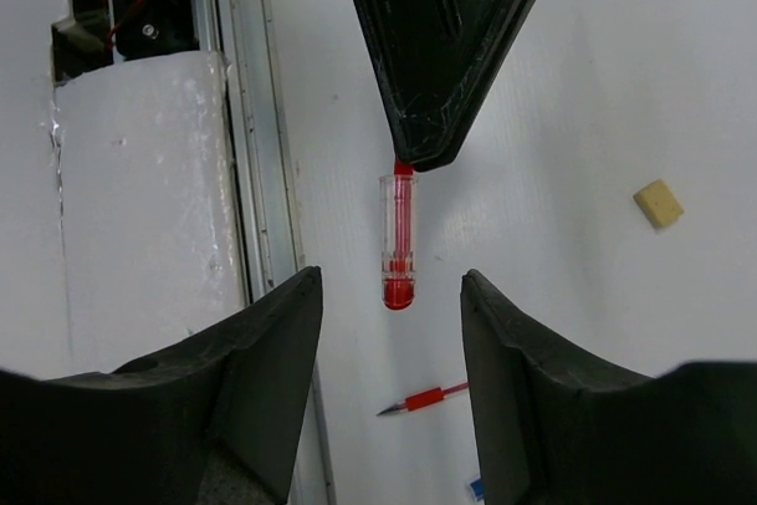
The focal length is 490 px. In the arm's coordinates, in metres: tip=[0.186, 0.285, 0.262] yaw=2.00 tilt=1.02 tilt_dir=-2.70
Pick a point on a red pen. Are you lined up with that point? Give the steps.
Red pen: pixel (418, 401)
Where the gripper would land if lowered vertically: (389, 279)
Gap right in the picture ≈ 0.006 m
Gap up in the picture ≈ -0.088 m
Picture right, in the arm's axes = (cos(yaw), sin(yaw)) = (cos(2.00), sin(2.00)) = (-0.416, 0.909)
Picture up, in the arm's axes = (-sin(yaw), cos(yaw)) = (-0.909, -0.416)
Move = gap right × picture right + gap up × picture up = 0.006 × (-0.416, 0.909) + (-0.088) × (-0.909, -0.416) = (0.077, 0.042) m
Target = tip + move = (0.186, 0.285) + (0.077, 0.042) = (0.263, 0.327) m
Length of the move = √(0.077² + 0.042²) = 0.088 m
Lined up (within 0.02 m)? 0.088 ≥ 0.02, so no
